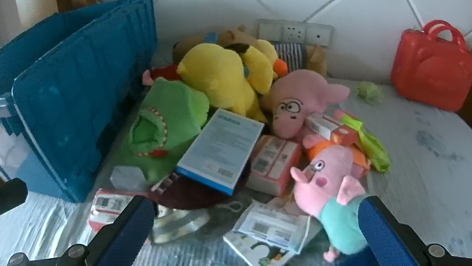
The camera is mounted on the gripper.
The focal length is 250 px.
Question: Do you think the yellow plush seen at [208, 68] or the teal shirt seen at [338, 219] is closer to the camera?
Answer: The teal shirt.

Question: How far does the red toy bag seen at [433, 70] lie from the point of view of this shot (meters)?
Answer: 0.627 meters.

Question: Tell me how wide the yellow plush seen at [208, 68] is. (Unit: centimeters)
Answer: 9.6 centimeters.

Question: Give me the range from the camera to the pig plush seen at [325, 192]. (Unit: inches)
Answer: 14.8 inches.

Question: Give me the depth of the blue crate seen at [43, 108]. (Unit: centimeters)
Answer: 25.5 centimeters.

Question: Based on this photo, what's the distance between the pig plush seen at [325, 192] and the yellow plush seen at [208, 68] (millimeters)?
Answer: 298 millimeters.

